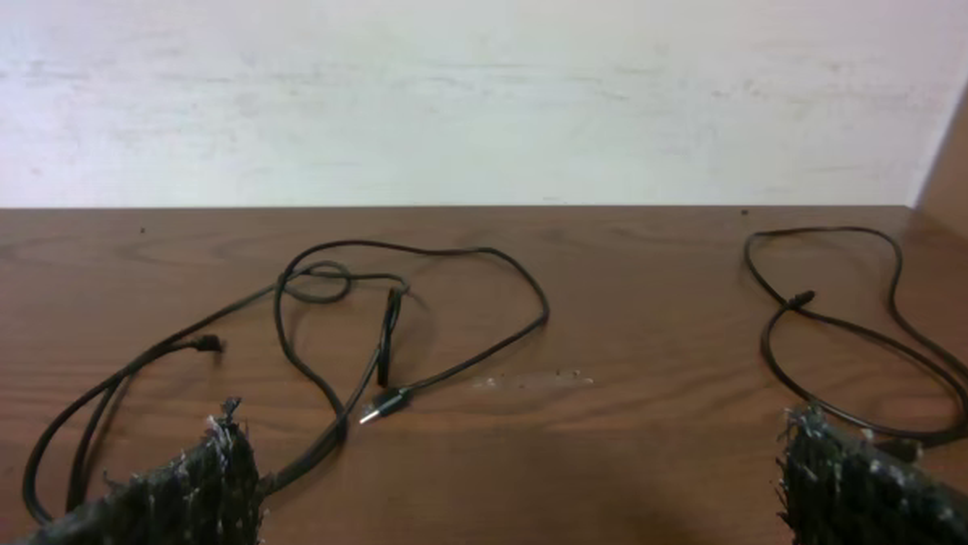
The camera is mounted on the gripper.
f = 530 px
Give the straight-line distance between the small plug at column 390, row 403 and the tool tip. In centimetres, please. Roughly 25.5 cm
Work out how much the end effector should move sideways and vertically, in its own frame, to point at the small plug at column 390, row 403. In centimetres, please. Left 7.9 cm, down 13.4 cm
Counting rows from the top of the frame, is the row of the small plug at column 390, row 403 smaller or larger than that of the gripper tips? Smaller
